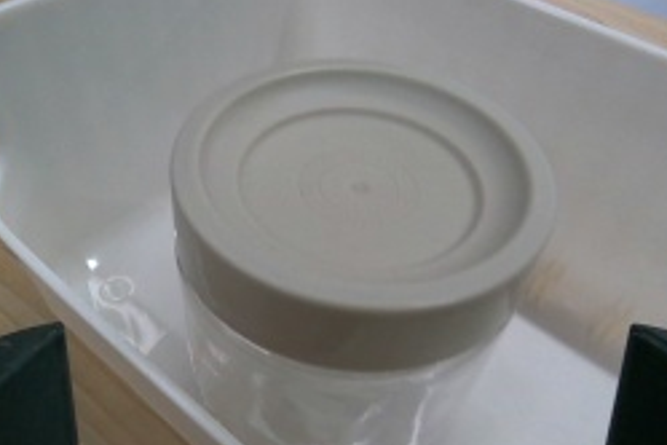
Side to side, the width of the round cream plastic lid @ <362, 186> is about 73 millimetres.
The estimated depth of the round cream plastic lid @ <362, 186> from the camera is 125 millimetres.
